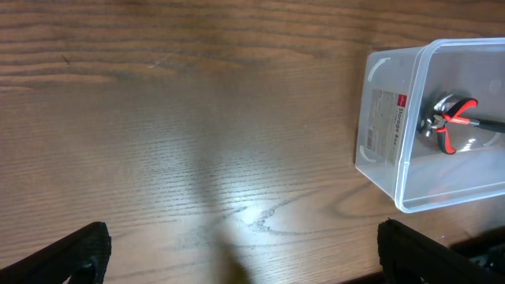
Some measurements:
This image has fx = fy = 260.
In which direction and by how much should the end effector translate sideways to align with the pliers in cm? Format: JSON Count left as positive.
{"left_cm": -28.2}
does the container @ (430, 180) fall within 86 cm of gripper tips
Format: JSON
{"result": true}
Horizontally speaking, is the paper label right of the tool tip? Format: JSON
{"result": true}
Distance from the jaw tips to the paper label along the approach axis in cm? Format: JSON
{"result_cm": 20.4}
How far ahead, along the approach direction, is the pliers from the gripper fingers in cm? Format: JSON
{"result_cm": 27.5}
